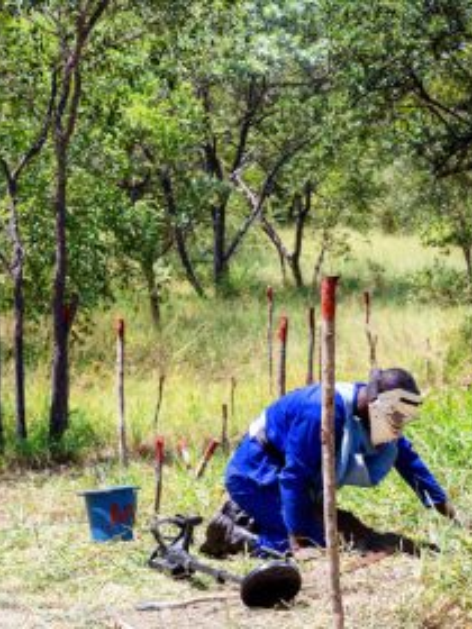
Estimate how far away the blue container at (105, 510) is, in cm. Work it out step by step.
Endpoints: (80, 494), (136, 494)
Physical span ~ 29.7 cm
Apparent span = 136 - 80 = 56 px
Focal length ~ 1290 px
Depth = focal length * physical span / apparent span = 1290 * 29.7 / 56 = 684.2 cm
